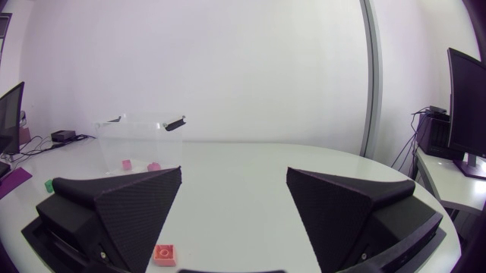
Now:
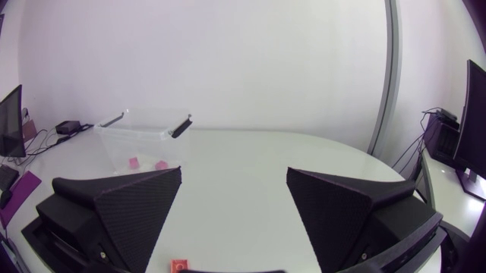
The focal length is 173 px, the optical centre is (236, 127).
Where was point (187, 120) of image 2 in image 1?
[181, 120]
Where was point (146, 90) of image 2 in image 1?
[142, 102]
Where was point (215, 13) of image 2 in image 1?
[209, 31]
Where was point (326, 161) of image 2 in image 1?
[319, 164]
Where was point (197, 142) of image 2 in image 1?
[190, 151]
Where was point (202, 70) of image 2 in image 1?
[196, 83]
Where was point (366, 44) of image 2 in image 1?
[350, 55]
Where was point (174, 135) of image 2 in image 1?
[168, 128]
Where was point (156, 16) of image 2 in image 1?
[156, 32]
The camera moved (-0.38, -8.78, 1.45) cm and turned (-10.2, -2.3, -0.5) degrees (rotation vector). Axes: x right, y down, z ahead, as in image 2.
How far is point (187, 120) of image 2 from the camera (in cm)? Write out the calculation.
Same point in image 1: (181, 120)
Lens distortion: small
With the camera's turn undone = (181, 120) rotated by (10.2, 2.3, 0.5) degrees = (188, 88)
Shift in y = 88 - 120 = -32 px
Pixels from centre = 88 - 127 = -39 px
Depth = (focal length * move down - pixels from centre * move ahead) / shift = (173 * (-8.78) - (-39) * 1.45) / (-32) = (-1518.94 - (-56.55)) / (-32) = -1462.39 / (-32) = 45.7 cm
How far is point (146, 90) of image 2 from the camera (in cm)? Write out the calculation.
Same point in image 1: (142, 102)
Lens distortion: too large to triangulate
Depth by eye: about 75.2 cm
